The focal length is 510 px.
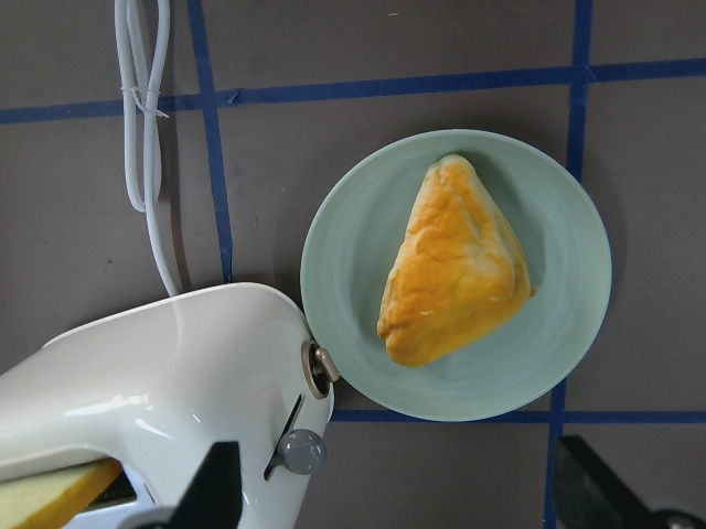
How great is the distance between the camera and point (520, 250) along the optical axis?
325 mm

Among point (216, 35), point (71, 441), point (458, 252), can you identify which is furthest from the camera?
point (216, 35)

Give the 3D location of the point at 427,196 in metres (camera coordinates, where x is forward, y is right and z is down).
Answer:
(0.311, 0.041, -0.039)

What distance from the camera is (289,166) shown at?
34.8cm

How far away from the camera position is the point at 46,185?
14.64 inches

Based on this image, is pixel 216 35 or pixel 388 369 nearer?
pixel 216 35

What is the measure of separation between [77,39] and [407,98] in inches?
8.80

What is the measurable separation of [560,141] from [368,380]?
20.7 cm

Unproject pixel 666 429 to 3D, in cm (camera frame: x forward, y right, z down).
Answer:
(37.1, 22.5, 12.3)

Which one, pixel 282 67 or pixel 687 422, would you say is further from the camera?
pixel 687 422

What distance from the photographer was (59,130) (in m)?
0.359

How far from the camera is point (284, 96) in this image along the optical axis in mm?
335

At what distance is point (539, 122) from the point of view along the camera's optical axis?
0.321 m

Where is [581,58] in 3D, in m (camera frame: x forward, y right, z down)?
(0.308, 0.135, -0.123)

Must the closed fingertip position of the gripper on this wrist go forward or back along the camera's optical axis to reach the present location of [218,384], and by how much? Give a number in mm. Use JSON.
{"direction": "forward", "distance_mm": 88}

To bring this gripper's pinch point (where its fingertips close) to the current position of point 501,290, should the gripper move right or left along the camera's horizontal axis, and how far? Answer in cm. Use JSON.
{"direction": "right", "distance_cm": 7.4}

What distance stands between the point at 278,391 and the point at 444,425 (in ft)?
0.536

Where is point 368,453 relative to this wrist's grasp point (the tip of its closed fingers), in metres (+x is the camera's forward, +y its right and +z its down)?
(0.244, -0.003, 0.093)

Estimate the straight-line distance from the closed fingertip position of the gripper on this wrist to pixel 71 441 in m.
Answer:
0.161

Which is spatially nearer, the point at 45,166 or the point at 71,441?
the point at 71,441

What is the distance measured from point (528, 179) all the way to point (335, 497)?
0.294 m

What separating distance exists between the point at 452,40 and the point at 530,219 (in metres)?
0.124

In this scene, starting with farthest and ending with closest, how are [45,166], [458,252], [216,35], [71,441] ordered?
1. [45,166]
2. [216,35]
3. [458,252]
4. [71,441]

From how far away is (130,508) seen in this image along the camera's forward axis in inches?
9.62

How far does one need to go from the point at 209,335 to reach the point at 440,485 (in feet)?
0.766

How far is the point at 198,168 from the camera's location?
0.355 metres

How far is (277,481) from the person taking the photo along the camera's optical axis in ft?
0.818
